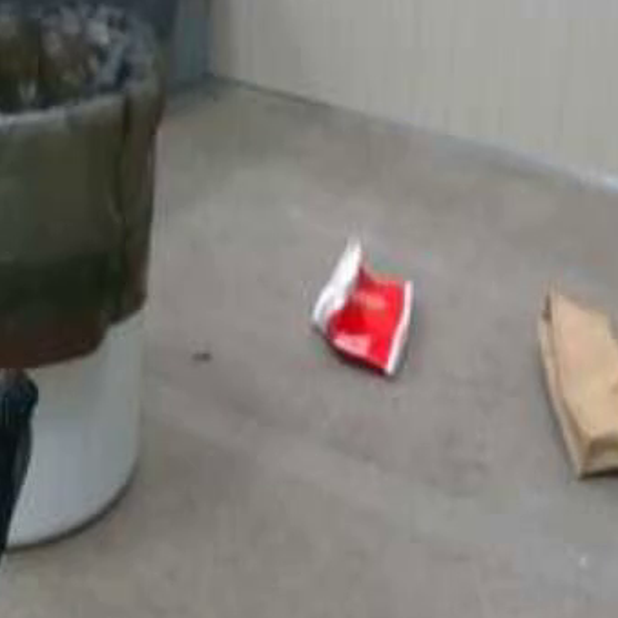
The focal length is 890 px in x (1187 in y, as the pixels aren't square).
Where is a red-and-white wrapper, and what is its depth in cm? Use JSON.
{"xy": [360, 307], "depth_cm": 99.8}
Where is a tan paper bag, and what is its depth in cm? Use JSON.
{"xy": [591, 380], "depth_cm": 87.3}
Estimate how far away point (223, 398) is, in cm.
88.5
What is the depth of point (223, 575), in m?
0.699
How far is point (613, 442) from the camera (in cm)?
81.7
